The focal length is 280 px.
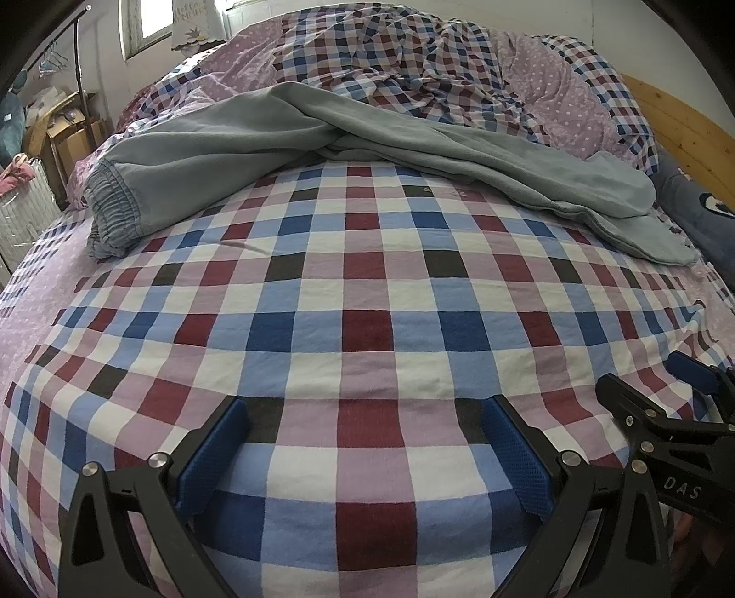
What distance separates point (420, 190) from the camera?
0.233 m

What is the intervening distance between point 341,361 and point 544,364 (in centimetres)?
10.7

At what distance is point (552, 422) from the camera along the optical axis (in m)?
0.105

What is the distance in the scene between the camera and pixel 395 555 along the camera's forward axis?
0.235ft

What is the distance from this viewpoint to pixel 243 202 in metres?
0.243

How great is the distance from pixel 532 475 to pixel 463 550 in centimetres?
3.7

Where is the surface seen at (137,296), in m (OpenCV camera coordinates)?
(-0.173, -0.018, 0.168)

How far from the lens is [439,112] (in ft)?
1.337

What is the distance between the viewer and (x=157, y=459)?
2.61 inches

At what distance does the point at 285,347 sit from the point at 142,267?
17.5 centimetres

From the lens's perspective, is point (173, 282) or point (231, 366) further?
point (173, 282)

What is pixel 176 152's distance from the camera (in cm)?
22.6

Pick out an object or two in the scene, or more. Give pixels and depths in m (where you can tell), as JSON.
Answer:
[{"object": "checked sheet", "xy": [368, 294], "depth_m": 0.158}, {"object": "elastic waistband", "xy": [110, 207]}, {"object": "white basket", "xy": [23, 216]}]

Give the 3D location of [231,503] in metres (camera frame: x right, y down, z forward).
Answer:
(-0.049, 0.070, 0.082)

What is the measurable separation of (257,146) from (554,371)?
33.4 centimetres

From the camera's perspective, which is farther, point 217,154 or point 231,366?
point 217,154

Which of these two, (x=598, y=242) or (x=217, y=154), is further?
(x=217, y=154)

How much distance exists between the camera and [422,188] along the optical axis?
0.236 metres
